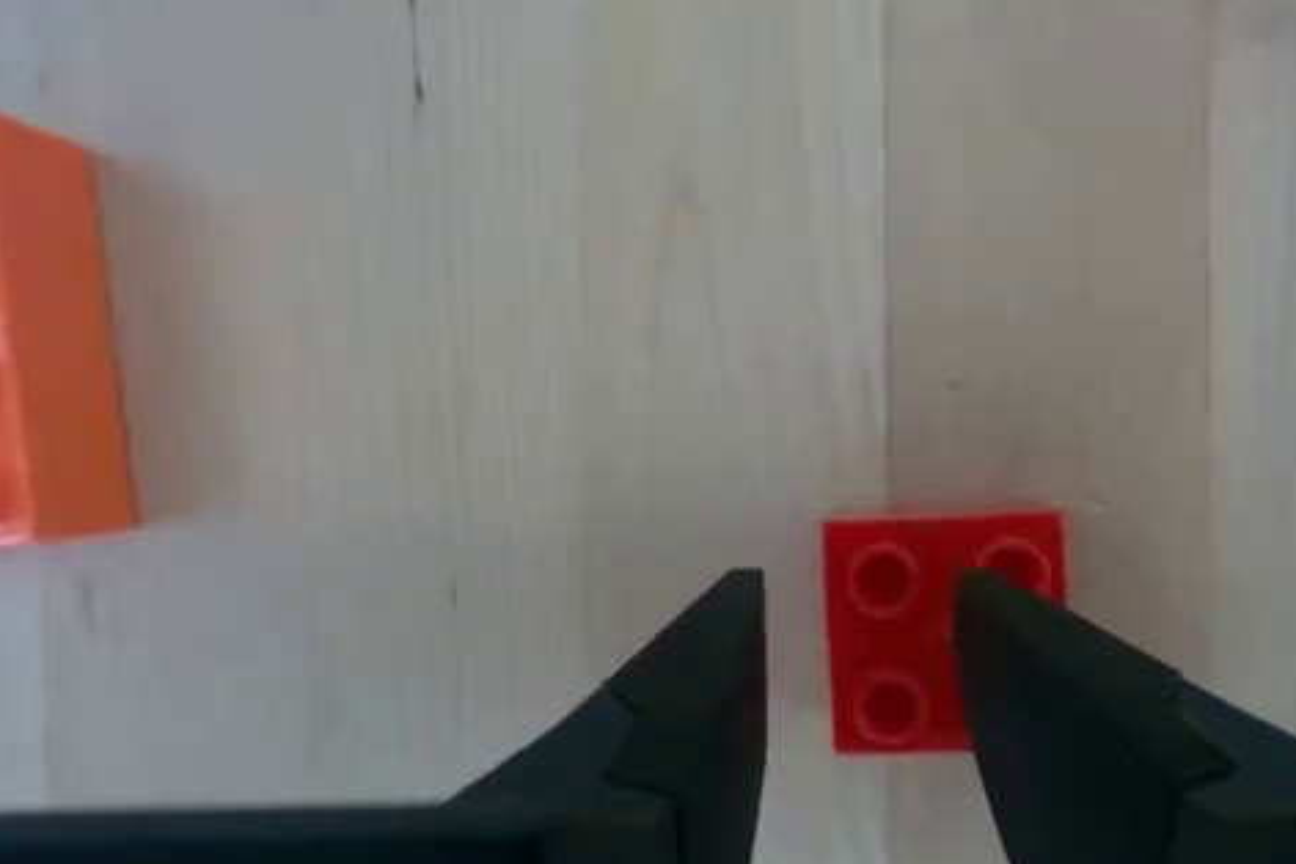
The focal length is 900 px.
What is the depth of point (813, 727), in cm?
13.7
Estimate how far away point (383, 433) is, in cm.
14.3
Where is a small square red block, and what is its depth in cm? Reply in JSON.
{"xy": [945, 628], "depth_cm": 11.5}
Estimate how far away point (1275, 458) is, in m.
0.130
